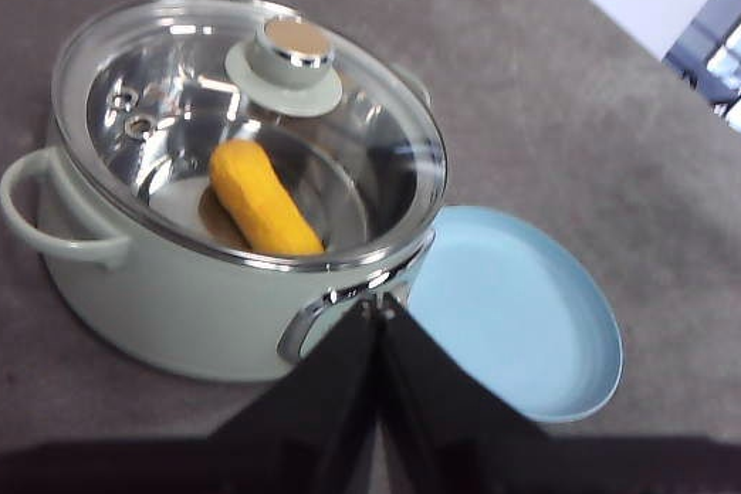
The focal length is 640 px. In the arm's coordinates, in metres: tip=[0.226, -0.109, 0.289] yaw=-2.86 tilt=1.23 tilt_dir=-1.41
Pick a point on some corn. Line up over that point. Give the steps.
Corn: at (259, 198)
Going straight down, the gripper lands: below the image
Gap right in the image ≈ -0.015 m
Gap up in the image ≈ 0.230 m
Image right, in the arm's axes = (cos(yaw), sin(yaw)) = (cos(-2.86), sin(-2.86)) = (-0.961, -0.278)
Image up, in the arm's axes = (-sin(yaw), cos(yaw)) = (0.278, -0.961)
Move = gap right × image right + gap up × image up = -0.015 × (-0.961, -0.278) + 0.230 × (0.278, -0.961) = (0.078, -0.217) m
Target = tip + move = (0.226, -0.109) + (0.078, -0.217) = (0.304, -0.326) m
Distance to move = √(0.078² + (-0.217)²) = 0.231 m
Lined up before the move (within 0.02 m)? 0.231 ≥ 0.02, so no
